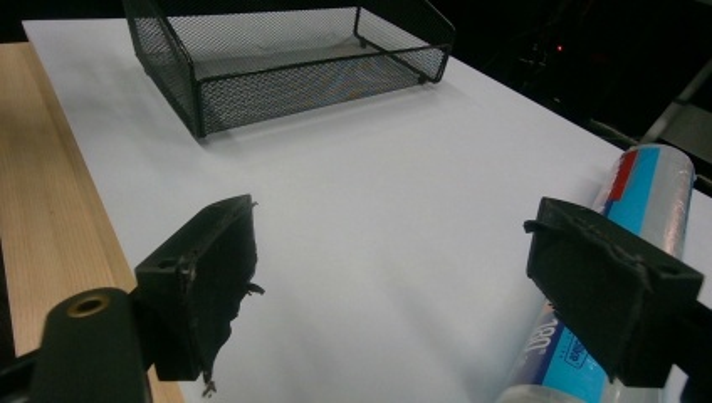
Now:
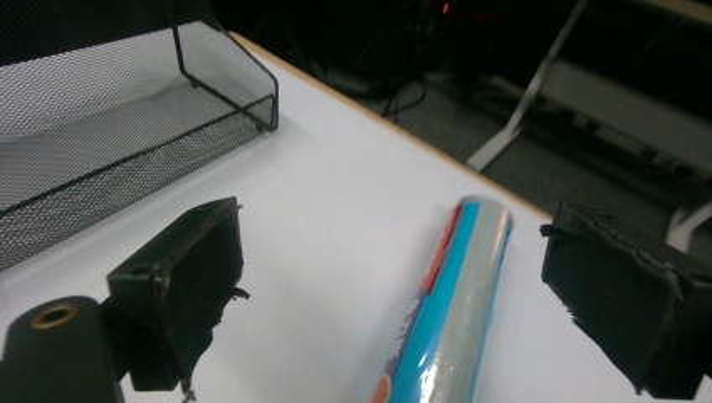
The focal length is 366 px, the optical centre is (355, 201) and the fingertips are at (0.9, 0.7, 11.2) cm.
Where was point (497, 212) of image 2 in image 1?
[680, 158]
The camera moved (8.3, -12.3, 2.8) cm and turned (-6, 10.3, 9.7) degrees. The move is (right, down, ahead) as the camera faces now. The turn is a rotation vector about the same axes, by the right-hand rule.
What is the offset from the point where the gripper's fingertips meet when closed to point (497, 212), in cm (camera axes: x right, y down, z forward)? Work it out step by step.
In image 1: (680, 158)
Lens distortion: small
Corrected for the turn = (680, 158) rotated by (6, -10.3, -9.7) degrees = (570, 83)
Parallax in y = 83 - 212 = -129 px
Pixels from centre = 83 - 201 = -118 px
Depth = (focal length · move down - pixels from centre · move ahead) / parallax = (366 · (-12.3) - (-118) · 2.8) / (-129) = (-4501.8 - (-330.4)) / (-129) = -4171.4 / (-129) = 32.3 cm
Right of the camera = (x - centre x) · depth / focal length = (497 - 355) · 32.3 / 366 = 12.5 cm
Down from the camera = (y - centre y) · depth / focal length = (212 - 201) · 32.3 / 366 = 1.0 cm
From the fingertips = (right, down, depth) - fingertips = (12.5, 1.0, 32.3) - (0.9, 0.7, 11.2) = (11.6, 0.3, 21.1) cm
Would closing now pinch that exact spot? no
